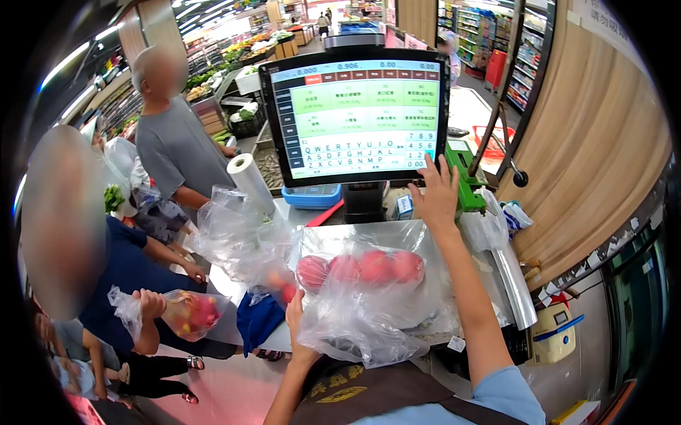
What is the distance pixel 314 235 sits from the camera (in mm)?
596

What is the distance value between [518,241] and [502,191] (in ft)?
0.69

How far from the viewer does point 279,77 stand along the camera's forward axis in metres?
0.32

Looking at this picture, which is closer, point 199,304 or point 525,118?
point 199,304

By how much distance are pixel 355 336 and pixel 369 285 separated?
96 mm

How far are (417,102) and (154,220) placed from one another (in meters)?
1.78

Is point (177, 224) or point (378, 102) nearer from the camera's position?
point (378, 102)

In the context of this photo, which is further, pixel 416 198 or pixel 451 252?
pixel 416 198

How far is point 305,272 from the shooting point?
17.66 inches

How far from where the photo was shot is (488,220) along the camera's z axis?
2.102 feet

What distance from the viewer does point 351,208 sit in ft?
2.16

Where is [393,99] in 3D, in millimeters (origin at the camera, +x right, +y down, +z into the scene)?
(83, -217, 348)

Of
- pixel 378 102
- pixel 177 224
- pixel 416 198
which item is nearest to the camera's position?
pixel 378 102

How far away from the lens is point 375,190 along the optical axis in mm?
587

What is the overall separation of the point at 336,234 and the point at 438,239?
28.8 cm

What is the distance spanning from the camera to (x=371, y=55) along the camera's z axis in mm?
280

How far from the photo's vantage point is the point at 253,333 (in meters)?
0.54

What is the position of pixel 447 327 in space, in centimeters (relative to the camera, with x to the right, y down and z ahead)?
(23.6, 25.6, 42.8)

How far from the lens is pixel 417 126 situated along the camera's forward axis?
0.38m

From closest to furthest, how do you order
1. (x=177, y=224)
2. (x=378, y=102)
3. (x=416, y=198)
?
(x=378, y=102)
(x=416, y=198)
(x=177, y=224)

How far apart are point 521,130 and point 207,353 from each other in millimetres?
1558

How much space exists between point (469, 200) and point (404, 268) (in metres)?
0.22

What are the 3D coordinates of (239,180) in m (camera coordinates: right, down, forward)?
(-0.367, -0.131, 0.667)
